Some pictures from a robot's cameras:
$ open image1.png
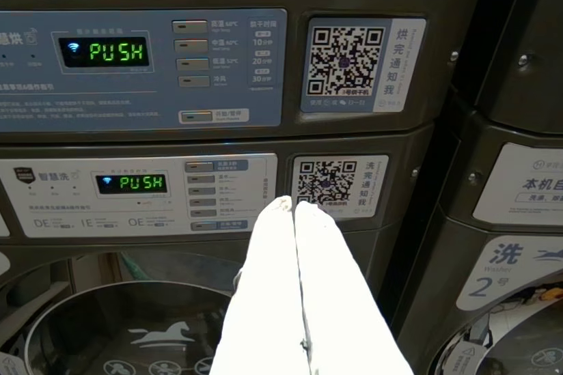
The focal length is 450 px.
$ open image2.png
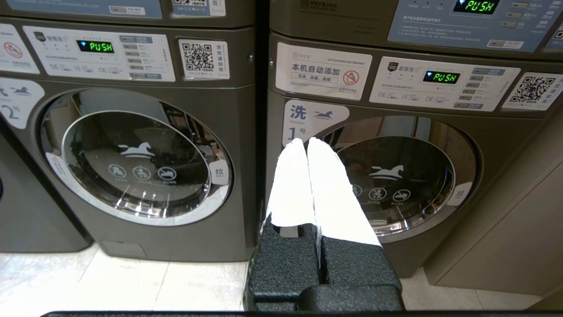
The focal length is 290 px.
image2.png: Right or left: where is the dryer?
Right
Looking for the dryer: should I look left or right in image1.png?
Left
